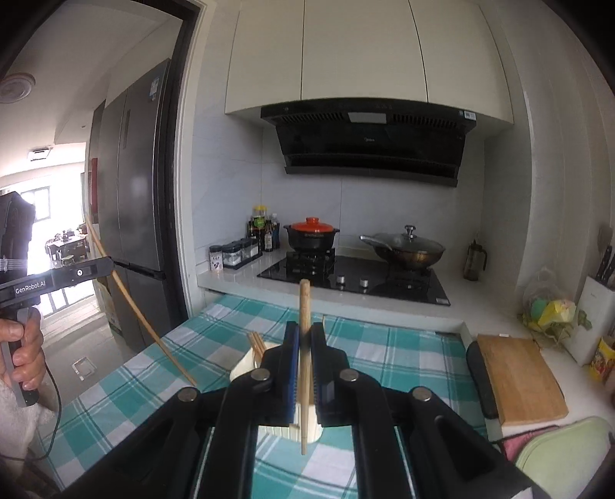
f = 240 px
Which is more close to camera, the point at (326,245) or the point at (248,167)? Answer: point at (326,245)
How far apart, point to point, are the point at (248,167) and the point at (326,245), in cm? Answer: 61.9
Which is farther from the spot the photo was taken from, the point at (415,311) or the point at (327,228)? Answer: point at (327,228)
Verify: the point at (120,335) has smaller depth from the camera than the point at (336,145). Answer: no
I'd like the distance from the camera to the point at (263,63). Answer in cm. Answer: 76.7
